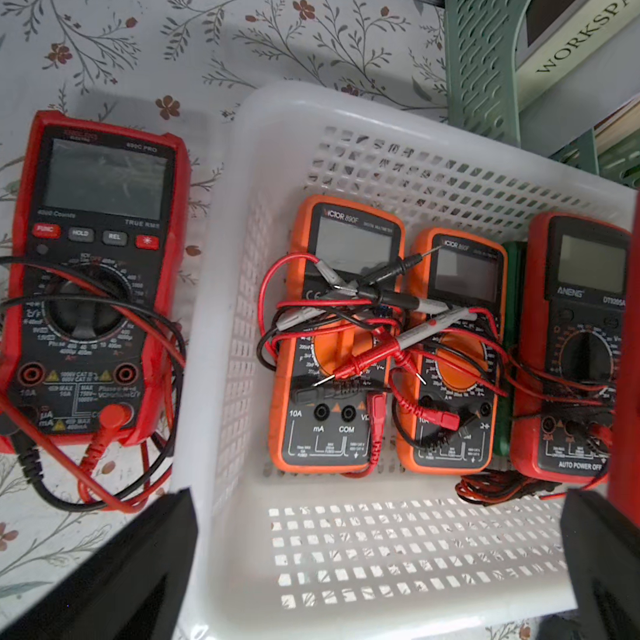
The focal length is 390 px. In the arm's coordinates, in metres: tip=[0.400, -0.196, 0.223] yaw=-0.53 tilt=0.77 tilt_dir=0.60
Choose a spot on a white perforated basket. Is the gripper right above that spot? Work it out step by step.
White perforated basket: at (324, 556)
Going straight down, the gripper lands at: (270, 429)
Error right in the image ≈ 0.029 m
Error up in the image ≈ -0.064 m
Image right, in the arm's axes = (cos(yaw), sin(yaw)) = (cos(-0.53), sin(-0.53)) = (0.863, -0.506)
Image up, in the arm's axes = (-sin(yaw), cos(yaw)) = (0.506, 0.863)
Move = error right × image right + error up × image up = 0.029 × (0.863, -0.506) + (-0.064) × (0.506, 0.863) = (-0.007, -0.070) m
Goal = tip + move = (0.400, -0.196) + (-0.007, -0.070) = (0.393, -0.266) m
Distance to move = √((-0.007)² + (-0.070)²) = 0.070 m
Lined up (within 0.02 m)? 0.070 ≥ 0.02, so no
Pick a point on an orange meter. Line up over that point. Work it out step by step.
Orange meter: at (356, 237)
Going straight down, the gripper lands at: (270, 429)
Error right in the image ≈ 0.049 m
Error up in the image ≈ 0.118 m
Image right, in the arm's axes = (cos(yaw), sin(yaw)) = (cos(-0.53), sin(-0.53)) = (0.863, -0.506)
Image up, in the arm's axes = (-sin(yaw), cos(yaw)) = (0.506, 0.863)
Move = error right × image right + error up × image up = 0.049 × (0.863, -0.506) + 0.118 × (0.506, 0.863) = (0.102, 0.077) m
Goal = tip + move = (0.400, -0.196) + (0.102, 0.077) = (0.502, -0.119) m
Distance to move = √(0.102² + 0.077²) = 0.128 m
Lined up to begin with (within 0.02 m)? 0.128 ≥ 0.02, so no
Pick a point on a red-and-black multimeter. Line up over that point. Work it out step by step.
Red-and-black multimeter: at (574, 291)
Going straight down, the gripper lands at: (270, 429)
Error right in the image ≈ 0.213 m
Error up in the image ≈ 0.089 m
Image right, in the arm's axes = (cos(yaw), sin(yaw)) = (cos(-0.53), sin(-0.53)) = (0.863, -0.506)
Image up, in the arm's axes = (-sin(yaw), cos(yaw)) = (0.506, 0.863)
Move = error right × image right + error up × image up = 0.213 × (0.863, -0.506) + 0.089 × (0.506, 0.863) = (0.229, -0.031) m
Goal = tip + move = (0.400, -0.196) + (0.229, -0.031) = (0.629, -0.227) m
Distance to move = √(0.229² + (-0.031)²) = 0.231 m
Lined up to begin with (within 0.02 m)? 0.231 ≥ 0.02, so no
